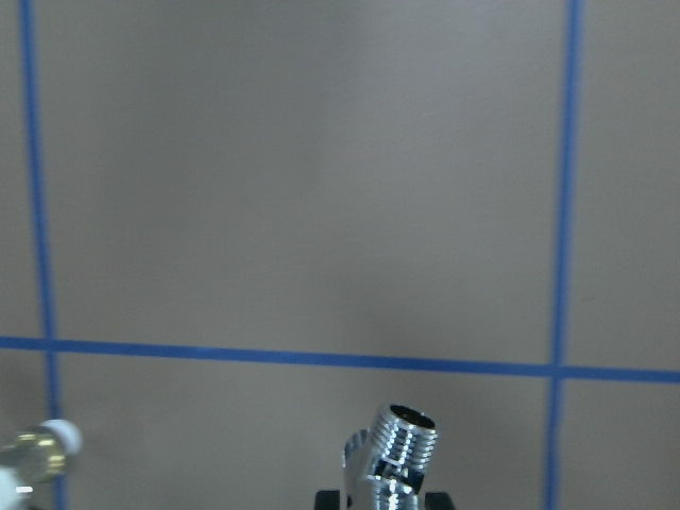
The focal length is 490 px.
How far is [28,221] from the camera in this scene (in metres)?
0.380

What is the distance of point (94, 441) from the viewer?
1.295 feet

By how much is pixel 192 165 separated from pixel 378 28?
16.8 centimetres

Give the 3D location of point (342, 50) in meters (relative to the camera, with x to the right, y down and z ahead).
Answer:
(0.002, -0.146, 0.352)

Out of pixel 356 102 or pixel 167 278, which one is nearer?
pixel 356 102

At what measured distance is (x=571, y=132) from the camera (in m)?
0.347

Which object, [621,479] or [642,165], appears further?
[621,479]

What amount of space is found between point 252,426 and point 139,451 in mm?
95

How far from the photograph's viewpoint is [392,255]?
0.364 meters

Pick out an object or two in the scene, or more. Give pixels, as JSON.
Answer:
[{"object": "shiny threaded pipe", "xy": [393, 453]}]

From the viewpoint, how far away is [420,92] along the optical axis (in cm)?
35.1

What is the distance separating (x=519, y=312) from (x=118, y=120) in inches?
13.04

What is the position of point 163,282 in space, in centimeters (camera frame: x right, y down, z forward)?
(-13.6, 2.2, 37.8)

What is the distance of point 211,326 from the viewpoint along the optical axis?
37.9cm

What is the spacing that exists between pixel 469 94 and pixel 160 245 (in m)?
0.254

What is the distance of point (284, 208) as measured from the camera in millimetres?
366

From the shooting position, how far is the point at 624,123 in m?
0.344
